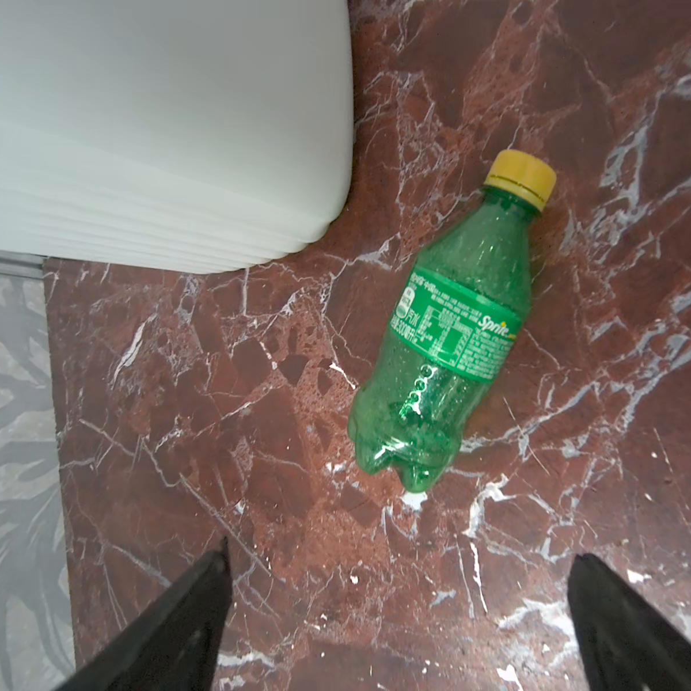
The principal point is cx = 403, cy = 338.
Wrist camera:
Input: What are the camera-frame x, y, z coordinates of the dimpled green bottle, in m? The axes are x right, y down, z forward.
Output: (0.030, -0.017, 0.170)
